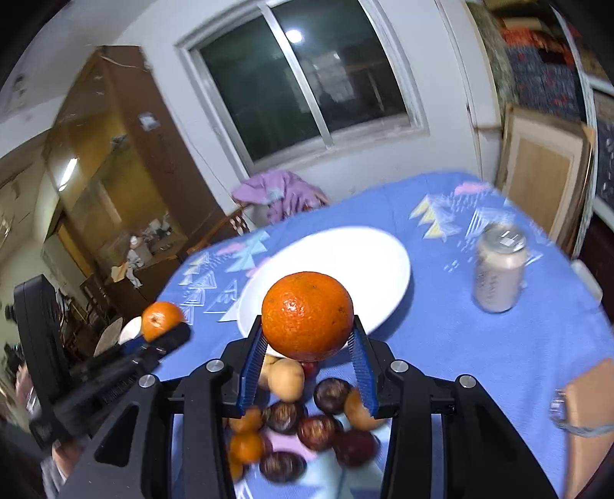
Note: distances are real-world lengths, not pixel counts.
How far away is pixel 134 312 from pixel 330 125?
75.04 inches

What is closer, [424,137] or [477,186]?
[477,186]

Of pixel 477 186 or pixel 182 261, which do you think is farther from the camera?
pixel 182 261

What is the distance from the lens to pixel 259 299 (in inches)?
14.76

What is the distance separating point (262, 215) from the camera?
1.48 meters

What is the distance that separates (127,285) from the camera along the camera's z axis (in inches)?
49.79

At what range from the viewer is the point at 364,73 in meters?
1.00

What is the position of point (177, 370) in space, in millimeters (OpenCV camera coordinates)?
(-230, 190, 336)

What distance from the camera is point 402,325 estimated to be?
0.26 m

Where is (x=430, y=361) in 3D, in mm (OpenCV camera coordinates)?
(129, 105, 210)

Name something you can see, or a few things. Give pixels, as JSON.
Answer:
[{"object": "brown board", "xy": [587, 422]}]

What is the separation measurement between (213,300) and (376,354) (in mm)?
441

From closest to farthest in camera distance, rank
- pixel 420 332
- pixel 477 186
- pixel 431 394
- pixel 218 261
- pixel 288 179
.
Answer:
1. pixel 431 394
2. pixel 420 332
3. pixel 477 186
4. pixel 218 261
5. pixel 288 179

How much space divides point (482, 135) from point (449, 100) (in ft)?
0.93

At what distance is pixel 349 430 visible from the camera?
0.17m

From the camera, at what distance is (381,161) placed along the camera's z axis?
120.2 centimetres

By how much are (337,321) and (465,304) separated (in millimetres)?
230

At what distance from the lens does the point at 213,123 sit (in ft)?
3.88
